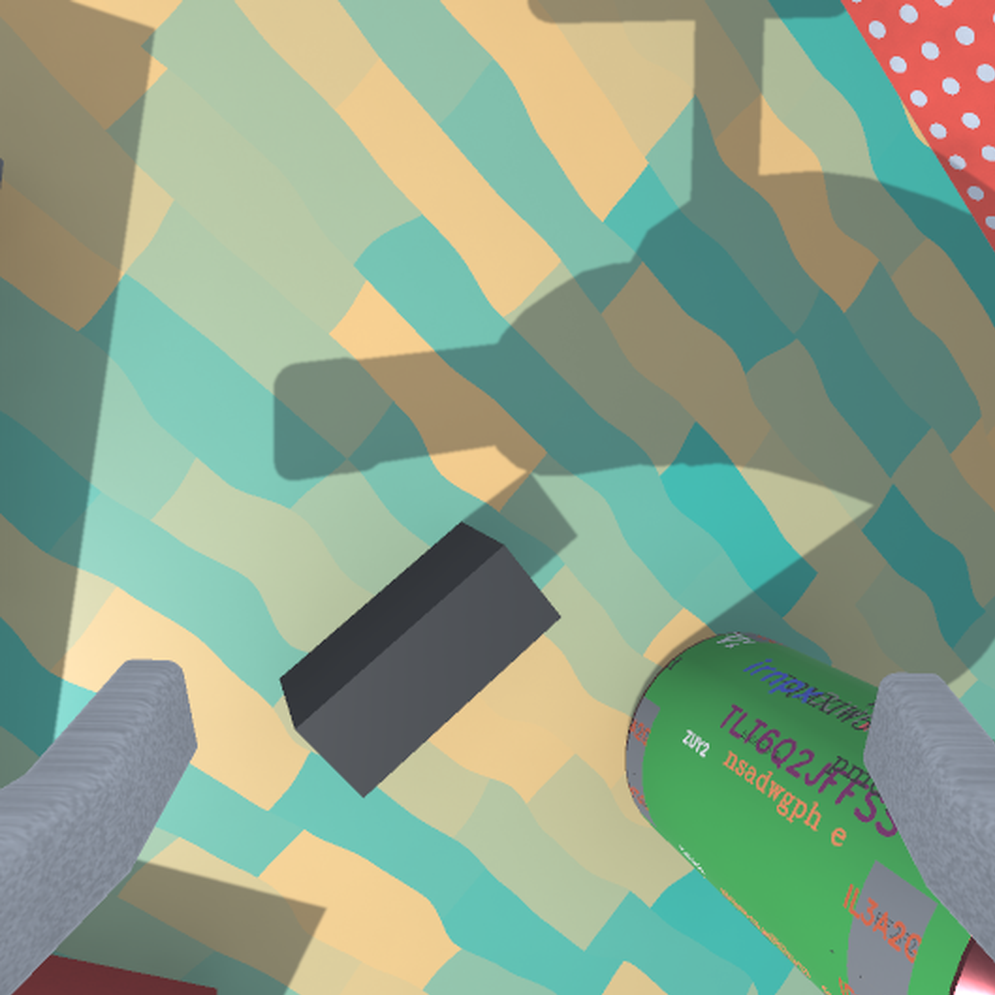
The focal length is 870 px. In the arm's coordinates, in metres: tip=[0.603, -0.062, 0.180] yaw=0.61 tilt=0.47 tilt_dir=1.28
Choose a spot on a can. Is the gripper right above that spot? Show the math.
Can: at (817, 843)
Where the gripper would land: (379, 565)
Error right in the picture ~ 0.071 m
Error up in the picture ~ -0.045 m
Picture right, in the arm's axes = (cos(yaw), sin(yaw)) = (cos(0.61), sin(0.61)) = (0.820, 0.573)
Picture up, in the arm's axes = (-sin(yaw), cos(yaw)) = (-0.573, 0.820)
Move = error right * picture right + error up * picture up = 0.071 * (0.820, 0.573) + (-0.045) * (-0.573, 0.820) = (0.084, 0.004) m
New position = tip + move = (0.603, -0.062) + (0.084, 0.004) = (0.687, -0.058) m
Distance to move = sqrt(0.084**2 + 0.004**2) = 0.084 m
Lined up (within 0.02 m)? 0.084 >= 0.02, so no
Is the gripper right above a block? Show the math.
Block: at (414, 655)
Where the gripper would land: (379, 565)
Error right in the picture ~ 0.001 m
Error up in the picture ~ -0.013 m
Picture right, in the arm's axes = (cos(yaw), sin(yaw)) = (cos(0.61), sin(0.61)) = (0.820, 0.573)
Picture up, in the arm's axes = (-sin(yaw), cos(yaw)) = (-0.573, 0.820)
Move = error right * picture right + error up * picture up = 0.001 * (0.820, 0.573) + (-0.013) * (-0.573, 0.820) = (0.008, -0.010) m
New position = tip + move = (0.603, -0.062) + (0.008, -0.010) = (0.611, -0.072) m
Distance to move = sqrt(0.008**2 + (-0.010)**2) = 0.013 m
Lined up (within 0.02 m)? 0.013 < 0.02, so yes
